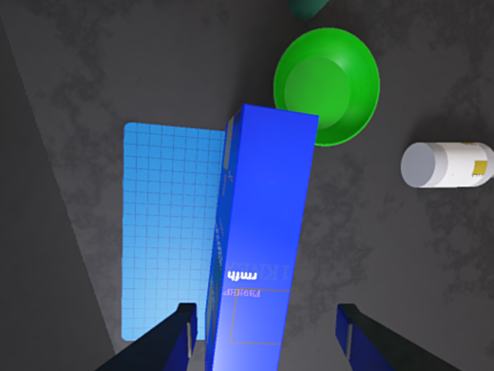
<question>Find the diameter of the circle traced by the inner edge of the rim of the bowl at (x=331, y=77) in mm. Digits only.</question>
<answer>109</answer>
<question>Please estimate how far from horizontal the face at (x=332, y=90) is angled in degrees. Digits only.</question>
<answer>0</answer>
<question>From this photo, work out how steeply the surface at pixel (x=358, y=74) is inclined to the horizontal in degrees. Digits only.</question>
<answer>51</answer>
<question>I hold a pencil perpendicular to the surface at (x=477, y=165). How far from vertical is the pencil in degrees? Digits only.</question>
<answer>0</answer>
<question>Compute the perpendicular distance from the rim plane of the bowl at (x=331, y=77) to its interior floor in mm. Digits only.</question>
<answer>25</answer>
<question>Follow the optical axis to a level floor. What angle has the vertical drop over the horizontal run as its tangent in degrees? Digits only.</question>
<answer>79</answer>
